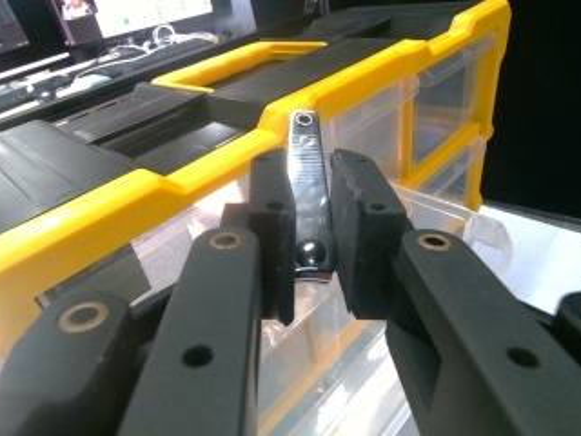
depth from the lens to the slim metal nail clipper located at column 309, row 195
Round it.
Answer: 11 centimetres
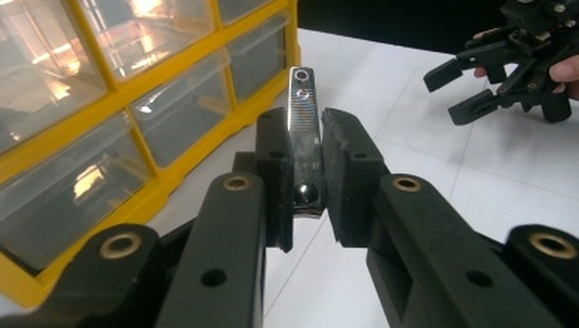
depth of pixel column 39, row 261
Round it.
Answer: 23 centimetres
